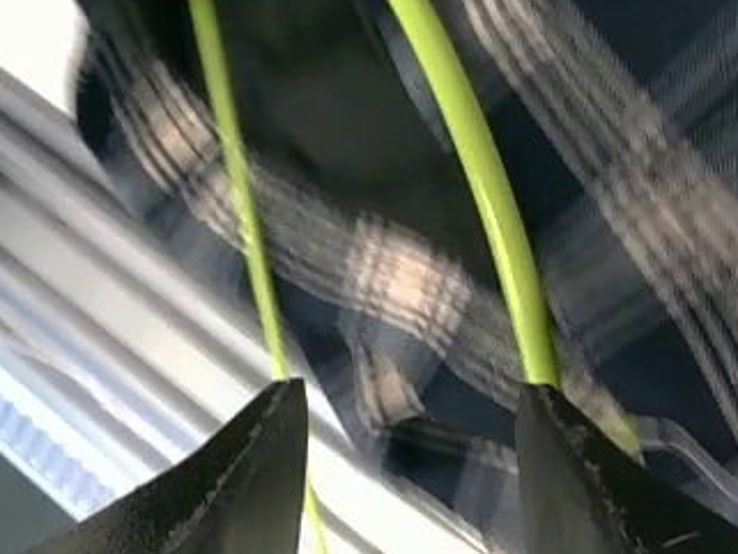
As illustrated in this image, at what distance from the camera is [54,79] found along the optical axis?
411mm

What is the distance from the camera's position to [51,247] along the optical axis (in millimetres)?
408

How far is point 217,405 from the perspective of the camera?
36.6cm

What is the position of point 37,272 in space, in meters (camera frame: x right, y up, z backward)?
(-0.146, 0.001, -0.412)

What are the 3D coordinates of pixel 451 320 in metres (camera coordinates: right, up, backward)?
(0.027, -0.014, -0.289)

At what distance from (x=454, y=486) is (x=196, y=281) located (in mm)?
136

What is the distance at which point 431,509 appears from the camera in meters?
0.323

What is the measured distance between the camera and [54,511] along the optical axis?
0.403m

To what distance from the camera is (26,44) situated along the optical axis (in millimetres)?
419

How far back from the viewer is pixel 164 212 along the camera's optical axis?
344 mm

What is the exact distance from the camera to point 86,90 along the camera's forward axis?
32.9 centimetres

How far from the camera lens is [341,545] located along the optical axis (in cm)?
34.1

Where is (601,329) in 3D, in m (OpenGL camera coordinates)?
(0.068, -0.015, -0.263)
